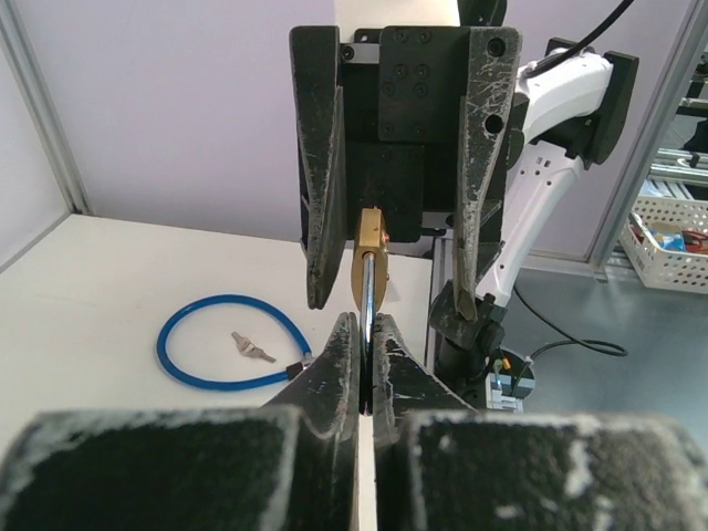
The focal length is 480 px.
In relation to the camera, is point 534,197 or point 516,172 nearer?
point 534,197

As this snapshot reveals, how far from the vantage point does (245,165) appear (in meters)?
0.878

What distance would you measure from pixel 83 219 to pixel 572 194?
905 millimetres

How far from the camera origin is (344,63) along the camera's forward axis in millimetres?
220

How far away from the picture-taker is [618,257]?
2.862 feet

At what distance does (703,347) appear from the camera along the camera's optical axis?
698 mm

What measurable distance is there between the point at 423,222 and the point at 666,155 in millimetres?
1245

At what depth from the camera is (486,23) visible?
267mm

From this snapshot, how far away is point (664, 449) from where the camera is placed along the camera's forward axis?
3.2 cm

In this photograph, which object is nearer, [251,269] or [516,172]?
[516,172]

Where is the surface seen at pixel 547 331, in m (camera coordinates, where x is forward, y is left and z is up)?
(0.722, -0.299, -0.102)

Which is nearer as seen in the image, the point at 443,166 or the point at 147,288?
the point at 443,166

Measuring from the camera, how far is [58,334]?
2.298ft

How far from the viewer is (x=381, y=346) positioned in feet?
0.370

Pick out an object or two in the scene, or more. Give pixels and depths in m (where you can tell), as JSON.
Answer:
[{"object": "small key", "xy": [253, 349], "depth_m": 0.680}, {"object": "blue cable", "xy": [162, 342]}]

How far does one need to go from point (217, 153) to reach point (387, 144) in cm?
71.6

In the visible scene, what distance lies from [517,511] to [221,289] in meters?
0.787

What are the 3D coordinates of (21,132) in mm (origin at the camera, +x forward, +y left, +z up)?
(840, 574, 230)
